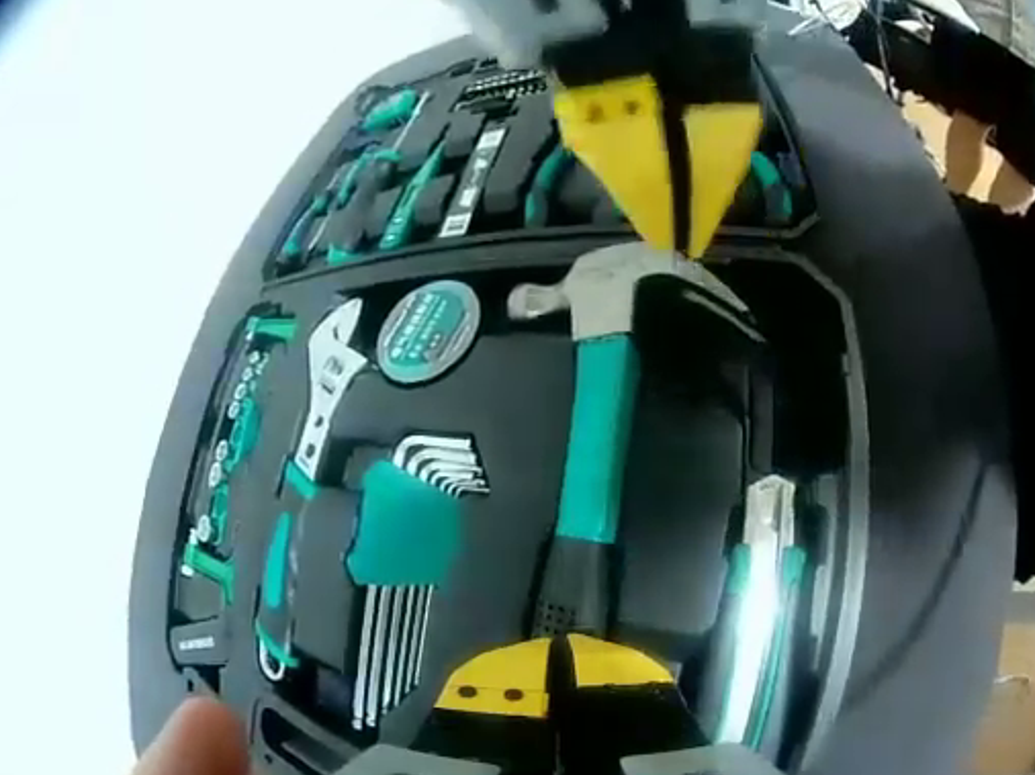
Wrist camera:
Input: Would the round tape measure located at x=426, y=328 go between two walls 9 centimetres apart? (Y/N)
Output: Y
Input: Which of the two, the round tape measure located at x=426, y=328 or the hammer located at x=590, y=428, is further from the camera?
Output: the round tape measure
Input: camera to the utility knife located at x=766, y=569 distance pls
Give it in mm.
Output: 122 millimetres
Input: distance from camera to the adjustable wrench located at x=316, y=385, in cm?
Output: 20.2 centimetres
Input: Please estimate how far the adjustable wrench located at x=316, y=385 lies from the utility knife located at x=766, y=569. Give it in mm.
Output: 219 millimetres
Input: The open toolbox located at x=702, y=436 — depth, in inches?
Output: 5.4 inches
